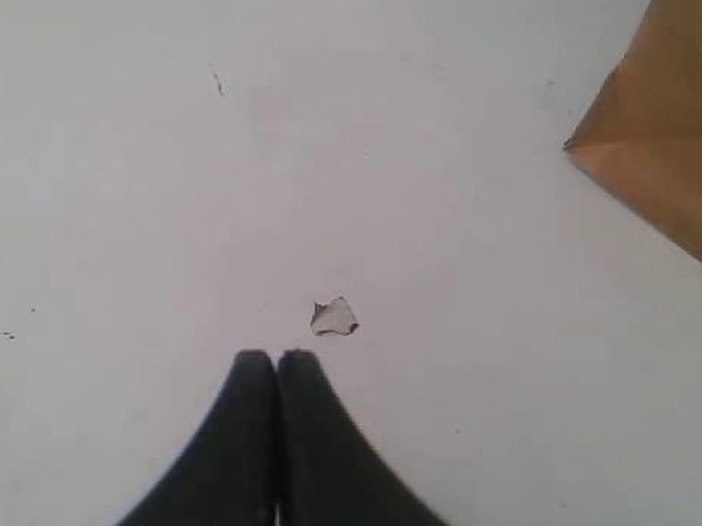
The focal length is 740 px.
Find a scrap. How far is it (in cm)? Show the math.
Pixel: (335, 316)
Opposite edges: (312, 316), (356, 316)
Span in pixels = 356 - 312 = 44 px
Actual span: about 1.9 cm
Depth = focal length * actual span / span in pixels = 740 * 1.9 / 44 = 32.0 cm
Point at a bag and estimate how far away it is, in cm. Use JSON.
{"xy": [680, 137], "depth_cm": 34.1}
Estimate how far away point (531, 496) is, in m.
0.256
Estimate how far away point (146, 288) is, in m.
0.335
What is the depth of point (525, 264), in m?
0.346
